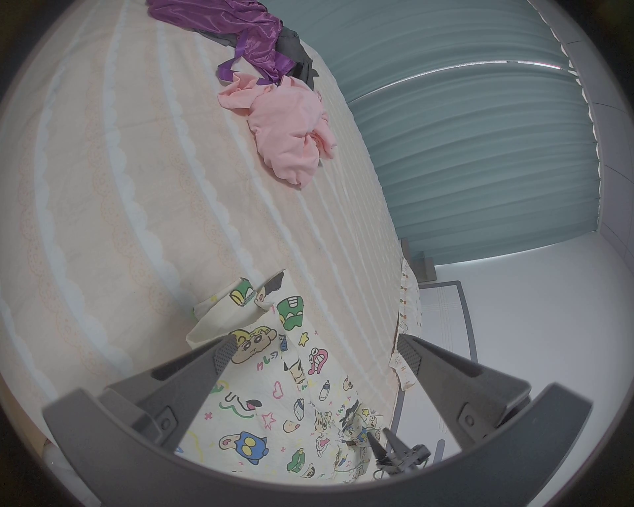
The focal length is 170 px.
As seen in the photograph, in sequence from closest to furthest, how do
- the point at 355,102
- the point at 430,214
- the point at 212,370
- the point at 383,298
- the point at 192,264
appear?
the point at 212,370 → the point at 192,264 → the point at 383,298 → the point at 355,102 → the point at 430,214

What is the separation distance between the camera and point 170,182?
124 mm

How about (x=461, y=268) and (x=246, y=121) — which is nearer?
(x=246, y=121)

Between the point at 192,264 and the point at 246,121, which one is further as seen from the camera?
the point at 246,121

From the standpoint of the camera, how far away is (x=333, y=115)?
0.56 meters

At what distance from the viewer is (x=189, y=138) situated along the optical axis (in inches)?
5.48

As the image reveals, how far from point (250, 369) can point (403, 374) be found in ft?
2.83

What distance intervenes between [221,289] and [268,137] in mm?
206

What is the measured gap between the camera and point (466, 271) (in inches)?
49.39

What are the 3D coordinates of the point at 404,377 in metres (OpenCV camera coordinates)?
(0.450, 0.625, 0.685)

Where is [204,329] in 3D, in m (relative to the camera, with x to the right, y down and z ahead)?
(-0.092, 0.063, 0.119)

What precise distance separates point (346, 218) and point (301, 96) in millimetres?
300

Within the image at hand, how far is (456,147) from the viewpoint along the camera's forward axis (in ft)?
3.01

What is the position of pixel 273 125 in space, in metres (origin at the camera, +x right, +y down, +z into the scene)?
(-0.059, -0.180, 0.203)

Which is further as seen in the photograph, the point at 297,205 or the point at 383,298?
the point at 383,298

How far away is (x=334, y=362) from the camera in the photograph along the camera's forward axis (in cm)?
28.2

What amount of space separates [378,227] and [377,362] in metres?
0.54

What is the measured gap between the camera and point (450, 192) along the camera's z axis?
1.12 m

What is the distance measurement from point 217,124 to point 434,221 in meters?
1.65

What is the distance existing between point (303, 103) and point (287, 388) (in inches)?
15.50

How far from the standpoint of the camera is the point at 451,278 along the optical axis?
4.206 ft

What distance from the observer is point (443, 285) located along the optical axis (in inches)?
49.01

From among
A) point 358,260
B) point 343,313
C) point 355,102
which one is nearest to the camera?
point 343,313
